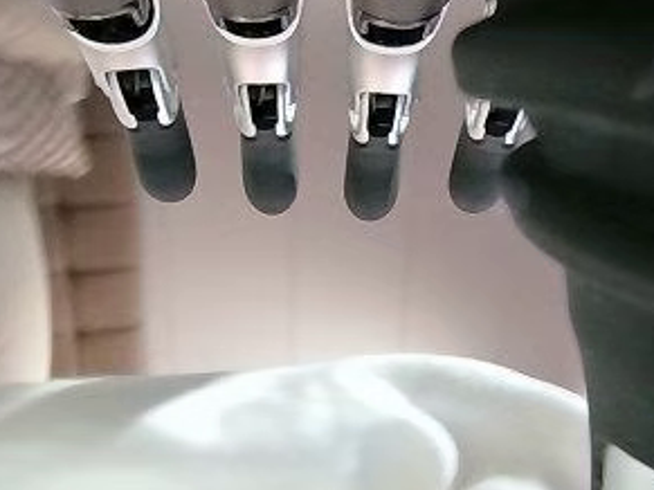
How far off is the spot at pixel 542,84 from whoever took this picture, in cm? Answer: About 6.3 cm.
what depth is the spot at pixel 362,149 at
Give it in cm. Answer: Approximately 19.3 cm.
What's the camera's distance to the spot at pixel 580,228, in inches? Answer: Somewhere near 2.5 in.
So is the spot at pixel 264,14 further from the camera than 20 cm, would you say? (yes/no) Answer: No.
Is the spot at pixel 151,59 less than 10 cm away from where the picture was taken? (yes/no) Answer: No.
